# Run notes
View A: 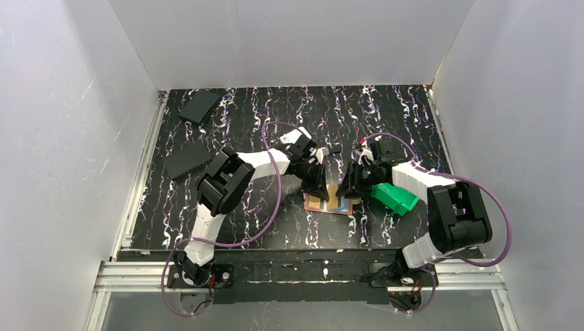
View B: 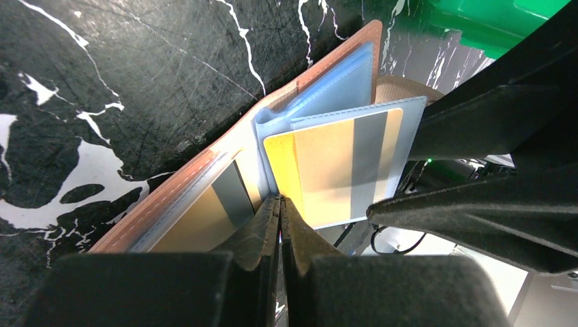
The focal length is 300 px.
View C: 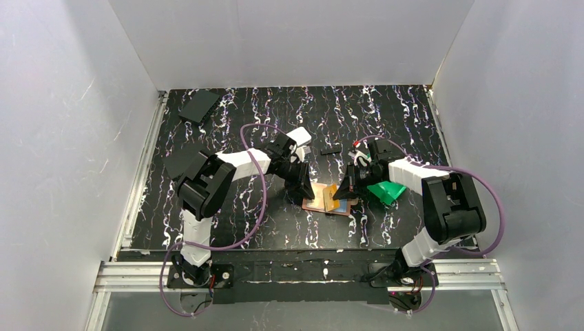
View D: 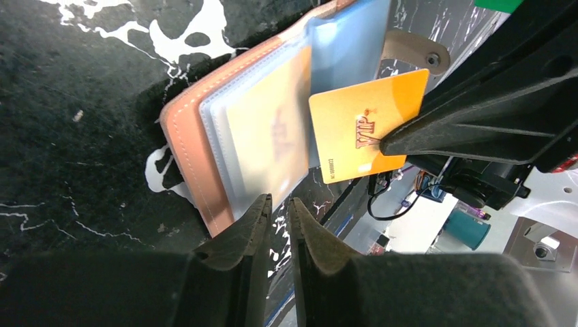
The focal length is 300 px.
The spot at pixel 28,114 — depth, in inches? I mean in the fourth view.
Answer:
About 2.8 inches
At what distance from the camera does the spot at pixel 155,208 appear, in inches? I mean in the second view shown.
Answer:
About 3.5 inches
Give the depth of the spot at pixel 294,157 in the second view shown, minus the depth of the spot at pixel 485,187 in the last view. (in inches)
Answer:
-9.1 inches
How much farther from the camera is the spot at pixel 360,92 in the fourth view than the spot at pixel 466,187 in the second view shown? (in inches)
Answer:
1.1 inches
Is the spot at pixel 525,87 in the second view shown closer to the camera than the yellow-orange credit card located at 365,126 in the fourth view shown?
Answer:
Yes
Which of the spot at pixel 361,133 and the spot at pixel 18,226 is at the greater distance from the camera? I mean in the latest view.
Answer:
The spot at pixel 361,133
